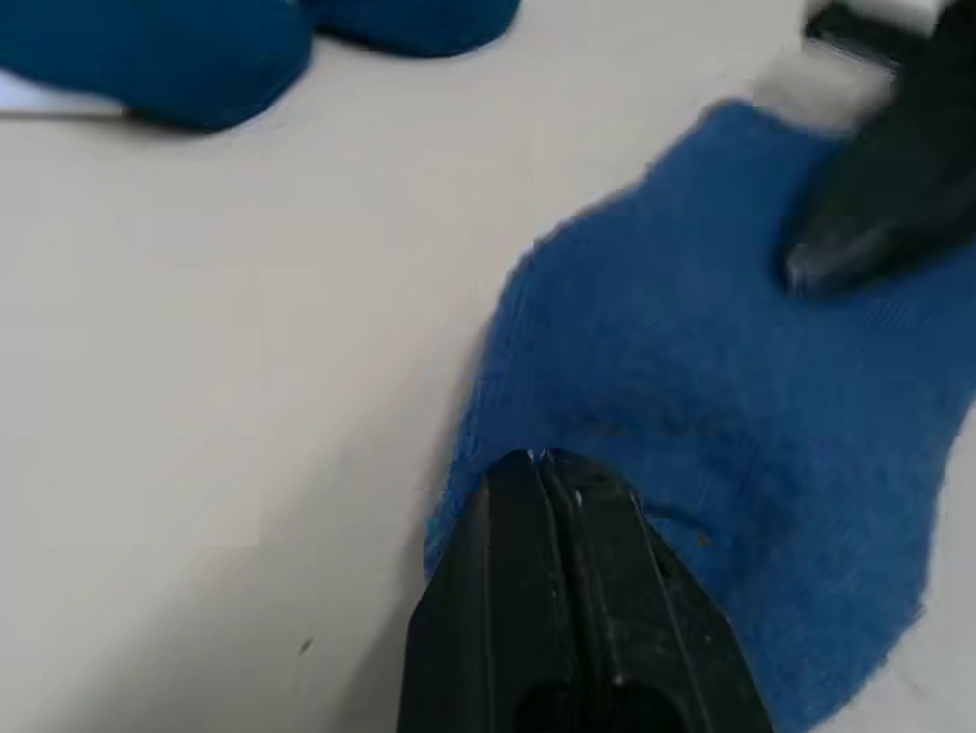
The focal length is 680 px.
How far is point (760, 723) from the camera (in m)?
0.056
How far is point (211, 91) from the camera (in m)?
0.146
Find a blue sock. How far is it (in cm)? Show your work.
Pixel: (781, 430)
Edges: (500, 305), (935, 497)
Size in the image = sqrt((935 - 500)^2 + (497 - 305)^2) = 475 px
Actual size ≈ 7.4 cm
Depth = focal length * actual size / size in the image = 680 * 7.4 / 475 = 10.6 cm
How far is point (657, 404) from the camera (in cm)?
10.5
